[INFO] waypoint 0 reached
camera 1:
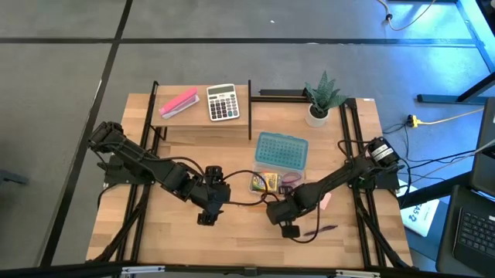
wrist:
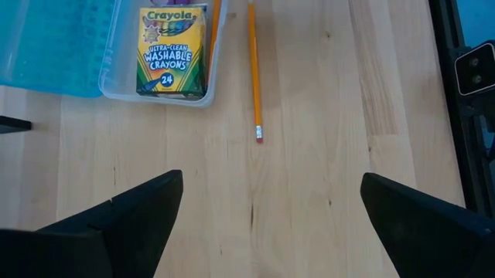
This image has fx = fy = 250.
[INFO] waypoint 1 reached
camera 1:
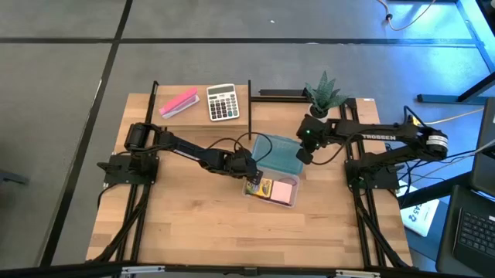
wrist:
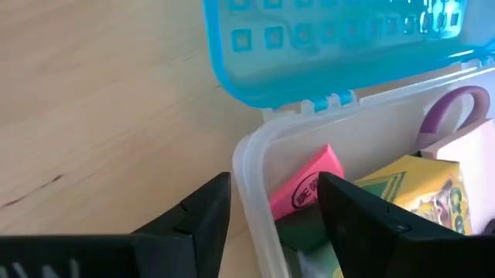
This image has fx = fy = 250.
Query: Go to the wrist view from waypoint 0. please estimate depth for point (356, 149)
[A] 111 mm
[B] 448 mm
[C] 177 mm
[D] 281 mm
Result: [D] 281 mm
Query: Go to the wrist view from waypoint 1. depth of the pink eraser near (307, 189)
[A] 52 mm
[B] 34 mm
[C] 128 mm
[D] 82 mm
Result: [C] 128 mm
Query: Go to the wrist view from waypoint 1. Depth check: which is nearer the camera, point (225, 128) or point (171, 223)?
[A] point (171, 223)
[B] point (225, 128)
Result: [A] point (171, 223)
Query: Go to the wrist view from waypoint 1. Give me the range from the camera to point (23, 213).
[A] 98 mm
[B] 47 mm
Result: [A] 98 mm
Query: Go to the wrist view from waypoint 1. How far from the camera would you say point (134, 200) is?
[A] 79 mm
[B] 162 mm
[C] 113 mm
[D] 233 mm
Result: [C] 113 mm
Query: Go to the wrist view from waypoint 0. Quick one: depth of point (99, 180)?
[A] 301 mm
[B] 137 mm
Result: [A] 301 mm
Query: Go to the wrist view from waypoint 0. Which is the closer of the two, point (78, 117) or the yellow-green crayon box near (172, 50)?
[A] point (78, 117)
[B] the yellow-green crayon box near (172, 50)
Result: [B] the yellow-green crayon box near (172, 50)
